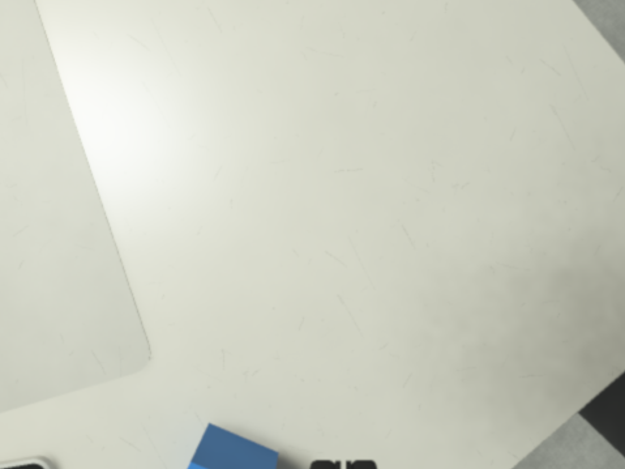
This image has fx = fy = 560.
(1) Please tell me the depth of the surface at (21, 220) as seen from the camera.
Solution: I'd say 377mm.
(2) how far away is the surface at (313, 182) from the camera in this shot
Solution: 370mm or so.
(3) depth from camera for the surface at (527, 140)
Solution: The depth is 363mm.
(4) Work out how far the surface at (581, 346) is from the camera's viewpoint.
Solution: Estimated at 378mm.
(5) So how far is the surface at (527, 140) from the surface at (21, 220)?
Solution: It's about 338mm.
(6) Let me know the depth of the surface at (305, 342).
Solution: Depth: 382mm.
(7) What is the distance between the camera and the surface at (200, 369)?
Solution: Approximately 386mm.
